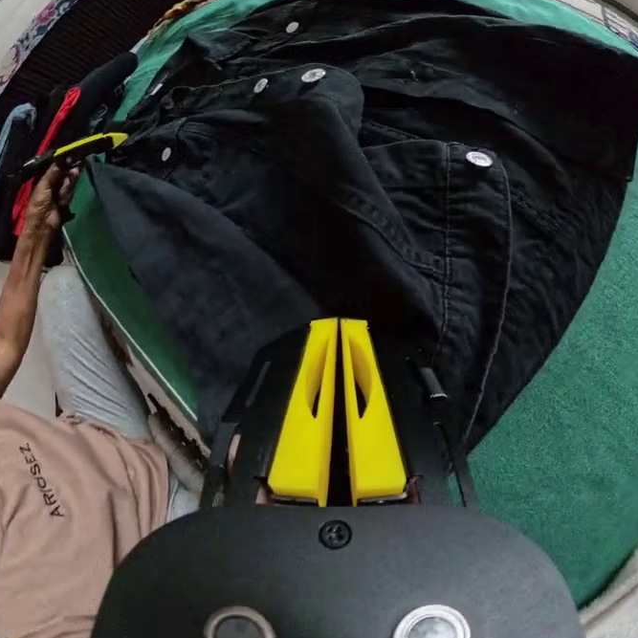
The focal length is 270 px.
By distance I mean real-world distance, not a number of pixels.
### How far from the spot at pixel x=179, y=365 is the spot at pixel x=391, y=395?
Close to 21.2 cm.

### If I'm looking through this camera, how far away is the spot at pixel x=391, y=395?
It's 8.0 cm away.

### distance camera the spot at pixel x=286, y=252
About 18.5 cm from the camera.

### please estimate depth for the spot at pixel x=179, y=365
It's 22.7 cm away.

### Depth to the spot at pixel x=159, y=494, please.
The depth is 34.8 cm.

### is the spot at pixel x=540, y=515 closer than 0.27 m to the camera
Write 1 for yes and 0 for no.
1

